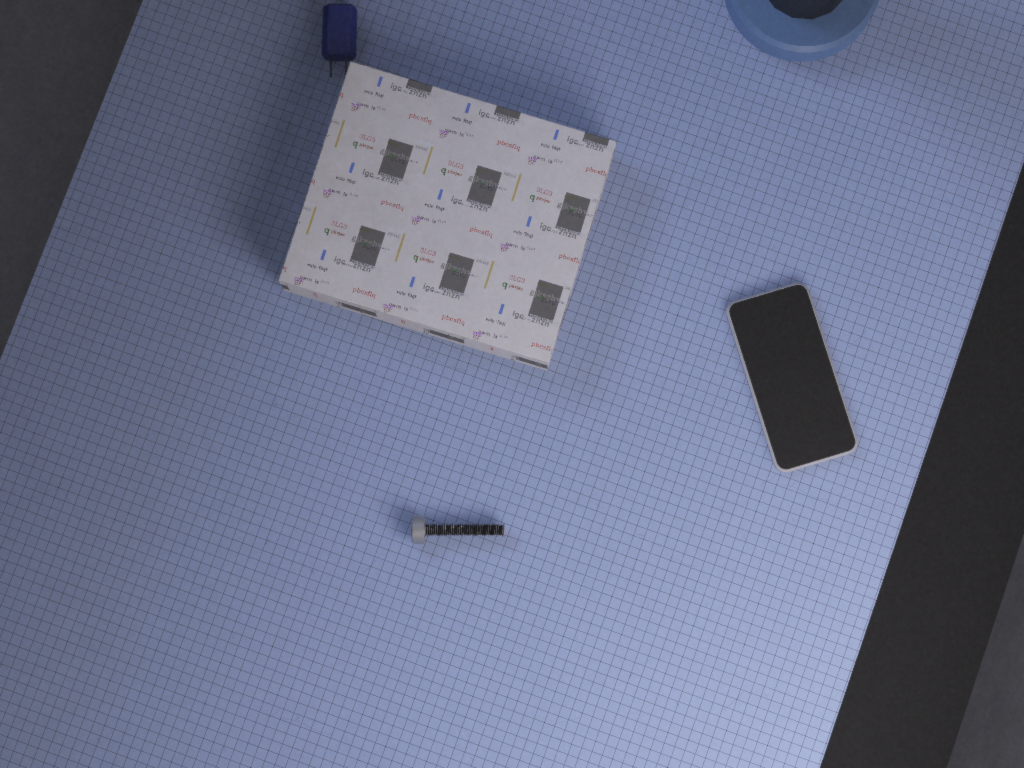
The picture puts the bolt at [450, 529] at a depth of 1.70 m.
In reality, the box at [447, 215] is 0.23 m wide.
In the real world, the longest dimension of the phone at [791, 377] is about 0.15 m.
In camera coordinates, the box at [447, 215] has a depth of 1.70 m.
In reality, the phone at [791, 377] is 0.07 m wide.
